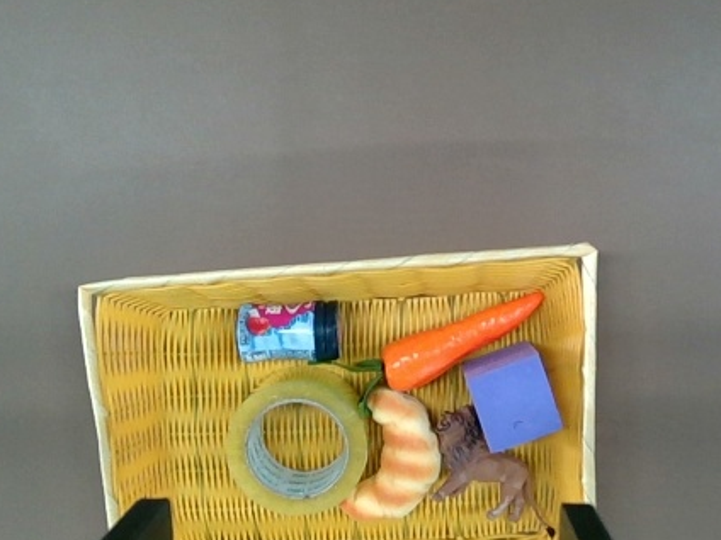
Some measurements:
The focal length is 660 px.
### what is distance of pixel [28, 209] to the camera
It's about 0.576 m away.

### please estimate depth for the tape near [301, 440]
That's 0.575 m.

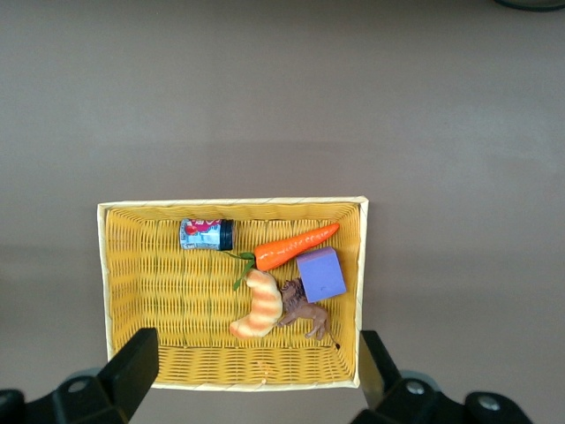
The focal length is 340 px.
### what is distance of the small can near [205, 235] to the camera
It's about 0.507 m away.

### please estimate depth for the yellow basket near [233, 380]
That's 0.522 m.

